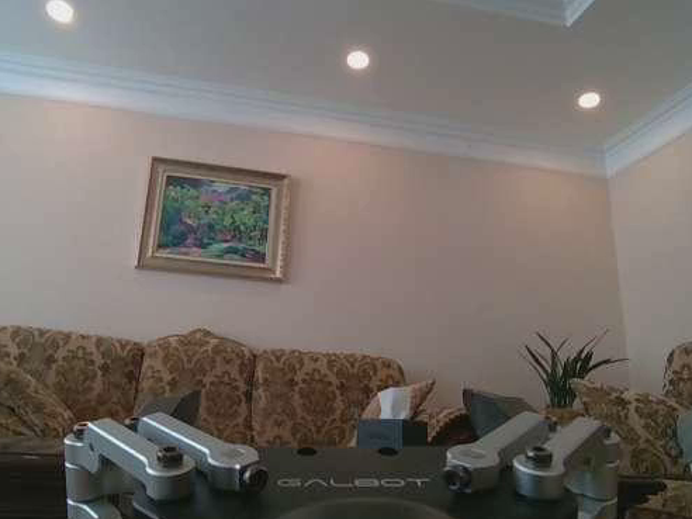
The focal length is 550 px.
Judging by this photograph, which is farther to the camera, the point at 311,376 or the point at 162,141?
the point at 162,141

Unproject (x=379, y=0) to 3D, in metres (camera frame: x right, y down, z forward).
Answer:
(0.149, -1.195, 2.572)

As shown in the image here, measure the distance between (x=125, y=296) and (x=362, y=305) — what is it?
4.130ft

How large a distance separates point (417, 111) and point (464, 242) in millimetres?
862

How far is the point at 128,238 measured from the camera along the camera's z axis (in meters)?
2.836

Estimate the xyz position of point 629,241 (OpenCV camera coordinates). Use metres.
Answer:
(1.765, -0.112, 3.552)

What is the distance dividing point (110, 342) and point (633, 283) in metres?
3.020

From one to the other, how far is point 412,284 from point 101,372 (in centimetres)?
171.5

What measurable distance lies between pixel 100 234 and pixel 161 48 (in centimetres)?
104.5

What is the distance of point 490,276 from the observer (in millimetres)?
3328

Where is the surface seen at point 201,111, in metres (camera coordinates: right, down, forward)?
(-0.838, -0.856, 3.151)

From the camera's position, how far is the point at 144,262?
2.809 meters

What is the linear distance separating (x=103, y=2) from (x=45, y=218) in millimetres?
1114

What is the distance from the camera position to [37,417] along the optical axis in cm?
180.5

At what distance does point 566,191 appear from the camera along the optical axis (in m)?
3.681

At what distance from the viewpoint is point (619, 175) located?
3718 mm

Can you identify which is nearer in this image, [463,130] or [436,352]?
[436,352]

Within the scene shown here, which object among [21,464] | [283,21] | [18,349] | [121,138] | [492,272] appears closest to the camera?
[21,464]

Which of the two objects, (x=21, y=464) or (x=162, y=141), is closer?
(x=21, y=464)

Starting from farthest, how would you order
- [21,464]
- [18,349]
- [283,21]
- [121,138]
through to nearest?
[121,138] > [283,21] > [18,349] > [21,464]

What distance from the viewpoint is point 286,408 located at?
246.1 centimetres

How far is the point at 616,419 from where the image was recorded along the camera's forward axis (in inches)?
67.38

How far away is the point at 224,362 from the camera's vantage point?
8.261ft
